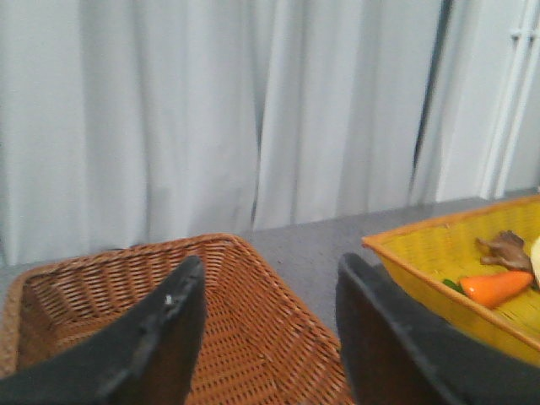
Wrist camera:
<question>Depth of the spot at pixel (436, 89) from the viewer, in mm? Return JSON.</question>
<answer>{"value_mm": 765}</answer>
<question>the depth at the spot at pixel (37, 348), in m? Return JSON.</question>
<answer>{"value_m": 0.360}</answer>
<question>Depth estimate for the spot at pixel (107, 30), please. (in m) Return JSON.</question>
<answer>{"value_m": 0.503}</answer>
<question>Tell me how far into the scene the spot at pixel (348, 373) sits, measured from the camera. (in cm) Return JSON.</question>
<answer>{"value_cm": 10.8}</answer>
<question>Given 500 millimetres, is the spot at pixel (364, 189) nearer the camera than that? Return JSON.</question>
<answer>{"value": false}</answer>
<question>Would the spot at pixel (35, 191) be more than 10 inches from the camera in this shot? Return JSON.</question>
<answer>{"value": true}</answer>
